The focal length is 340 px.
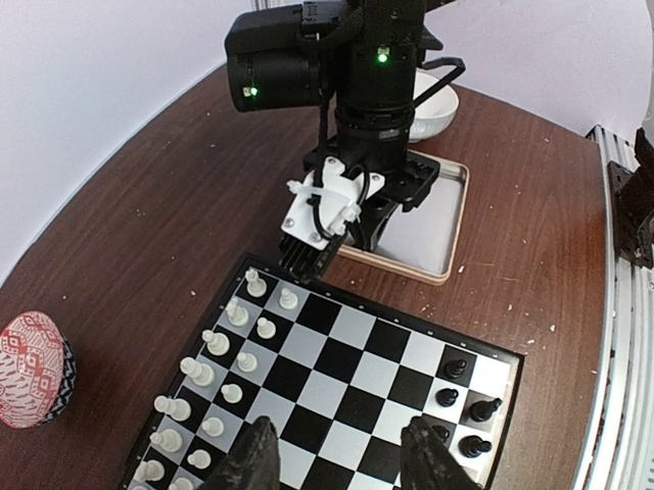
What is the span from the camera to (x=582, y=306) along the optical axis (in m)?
0.309

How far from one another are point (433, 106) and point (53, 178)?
556 millimetres

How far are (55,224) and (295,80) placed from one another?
1.391 ft

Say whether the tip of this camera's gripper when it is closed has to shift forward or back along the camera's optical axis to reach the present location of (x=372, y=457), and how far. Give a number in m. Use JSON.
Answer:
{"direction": "forward", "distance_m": 0.138}

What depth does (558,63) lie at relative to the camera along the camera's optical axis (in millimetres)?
454

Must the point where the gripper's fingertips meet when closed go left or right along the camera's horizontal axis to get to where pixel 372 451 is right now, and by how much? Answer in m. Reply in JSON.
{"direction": "right", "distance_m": 0.027}

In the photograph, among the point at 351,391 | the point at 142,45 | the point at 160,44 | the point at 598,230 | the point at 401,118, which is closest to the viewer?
the point at 401,118

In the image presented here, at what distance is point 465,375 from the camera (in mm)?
264

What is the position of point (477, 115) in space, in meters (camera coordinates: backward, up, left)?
(-0.480, 0.218, -0.222)

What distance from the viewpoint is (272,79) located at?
0.649ft

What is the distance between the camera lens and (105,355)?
0.939 feet

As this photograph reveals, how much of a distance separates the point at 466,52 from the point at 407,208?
0.465 meters

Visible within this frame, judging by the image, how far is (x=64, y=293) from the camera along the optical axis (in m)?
0.323

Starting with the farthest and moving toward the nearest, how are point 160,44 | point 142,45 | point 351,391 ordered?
1. point 160,44
2. point 142,45
3. point 351,391

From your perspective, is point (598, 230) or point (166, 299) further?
point (598, 230)

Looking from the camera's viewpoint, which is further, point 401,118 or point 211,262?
point 211,262

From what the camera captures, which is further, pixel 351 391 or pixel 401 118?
pixel 351 391

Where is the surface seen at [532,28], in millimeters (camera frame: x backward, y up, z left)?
(-430, 384, -333)

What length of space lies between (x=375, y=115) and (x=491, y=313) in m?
0.216

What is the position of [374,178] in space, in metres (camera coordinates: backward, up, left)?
(-0.256, 0.058, -0.029)

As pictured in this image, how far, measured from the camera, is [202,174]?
0.414 m

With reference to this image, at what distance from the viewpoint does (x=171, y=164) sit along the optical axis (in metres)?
0.427

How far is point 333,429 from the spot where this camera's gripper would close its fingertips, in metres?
0.172

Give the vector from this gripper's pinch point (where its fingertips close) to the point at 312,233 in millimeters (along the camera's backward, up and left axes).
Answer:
(-143, 68, 18)

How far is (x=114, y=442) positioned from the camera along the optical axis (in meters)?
0.242

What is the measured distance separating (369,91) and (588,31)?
503mm

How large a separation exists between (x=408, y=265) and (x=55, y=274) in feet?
1.395
